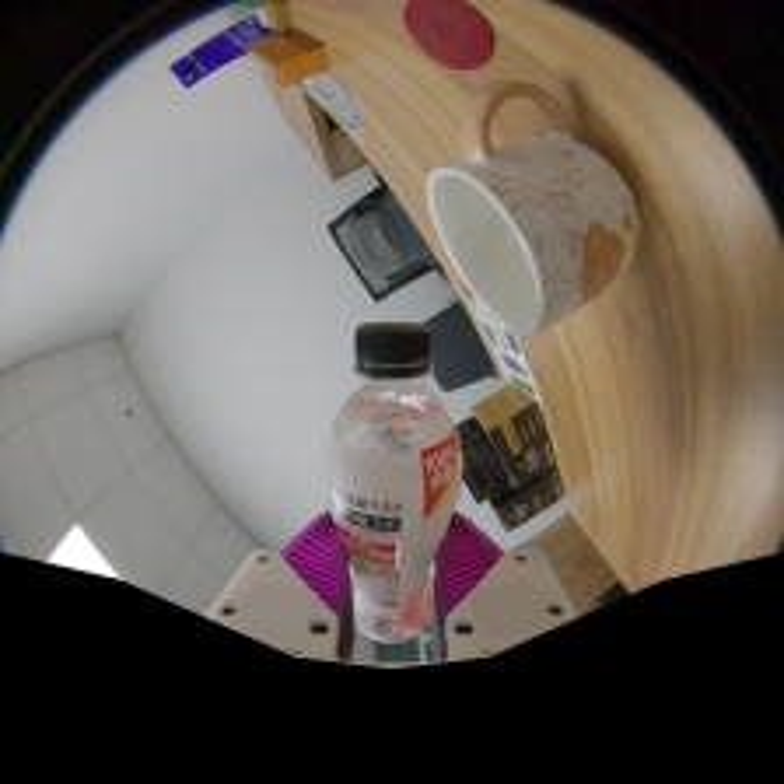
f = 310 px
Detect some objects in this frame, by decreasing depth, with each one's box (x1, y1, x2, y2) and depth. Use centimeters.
- black chair: [427, 301, 497, 392]; 140.5 cm
- black chair: [329, 178, 441, 301]; 104.8 cm
- black cardboard box: [490, 469, 564, 532]; 53.0 cm
- black cardboard box: [472, 385, 556, 490]; 45.8 cm
- white floral mug: [427, 80, 640, 340]; 8.4 cm

